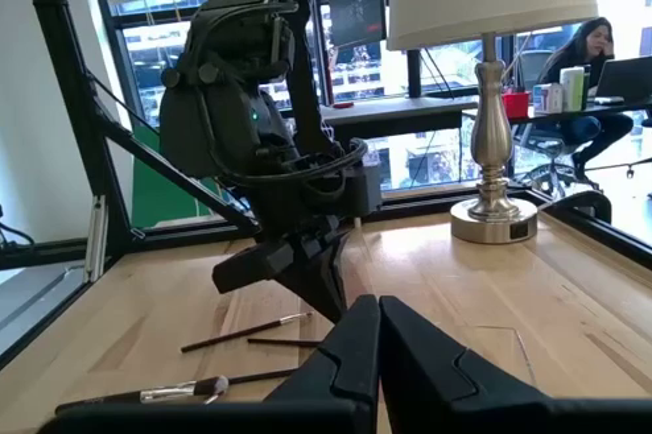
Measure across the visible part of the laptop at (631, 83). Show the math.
Real size ≈ 25.0 cm
Edge pixels: (629, 59), (634, 101)
Size in pixels = sqrt((634 - 629)^2 + (101 - 59)^2) = 42 px
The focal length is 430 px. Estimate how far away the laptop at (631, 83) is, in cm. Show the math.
Distance from the camera = focal length * real size / size in pixels = 430 * 25.0 / 42 = 256.0 cm
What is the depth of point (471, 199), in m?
0.71
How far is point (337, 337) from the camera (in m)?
0.08
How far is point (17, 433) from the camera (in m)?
0.35
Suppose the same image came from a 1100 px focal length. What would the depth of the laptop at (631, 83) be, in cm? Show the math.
Distance from the camera = focal length * real size / size in pixels = 1100 * 25.0 / 42 = 654.8 cm
